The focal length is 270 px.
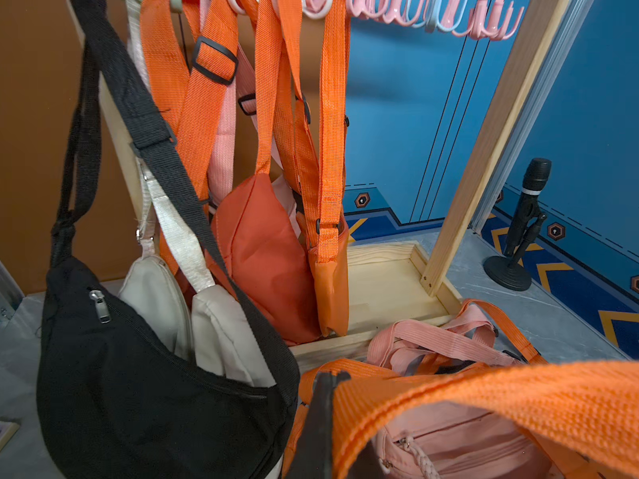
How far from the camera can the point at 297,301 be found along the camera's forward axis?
0.40 meters

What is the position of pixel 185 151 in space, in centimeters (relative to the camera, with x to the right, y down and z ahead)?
(-14.8, -9.2, 30.7)

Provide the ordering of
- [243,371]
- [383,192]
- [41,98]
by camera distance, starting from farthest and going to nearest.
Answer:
1. [383,192]
2. [41,98]
3. [243,371]

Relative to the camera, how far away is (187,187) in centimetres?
22.3

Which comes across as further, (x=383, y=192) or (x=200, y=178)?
(x=383, y=192)

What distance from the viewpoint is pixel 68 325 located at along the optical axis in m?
0.27

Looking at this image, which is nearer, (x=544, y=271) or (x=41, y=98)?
(x=41, y=98)

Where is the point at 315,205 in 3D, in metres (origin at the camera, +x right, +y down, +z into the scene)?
(-0.005, -0.047, 0.390)

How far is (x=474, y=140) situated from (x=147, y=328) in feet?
2.72

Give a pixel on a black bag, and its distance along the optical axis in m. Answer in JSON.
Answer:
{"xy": [147, 394], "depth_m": 0.279}

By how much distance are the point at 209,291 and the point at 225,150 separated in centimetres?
16.3

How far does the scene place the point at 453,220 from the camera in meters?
0.51

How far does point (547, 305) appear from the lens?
617 millimetres

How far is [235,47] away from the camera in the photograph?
0.29m

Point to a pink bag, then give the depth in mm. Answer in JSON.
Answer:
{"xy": [459, 440], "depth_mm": 334}

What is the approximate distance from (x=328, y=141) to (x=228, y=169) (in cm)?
14.0

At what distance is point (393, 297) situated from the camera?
0.59m

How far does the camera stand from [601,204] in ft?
1.94

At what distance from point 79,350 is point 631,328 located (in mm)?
984
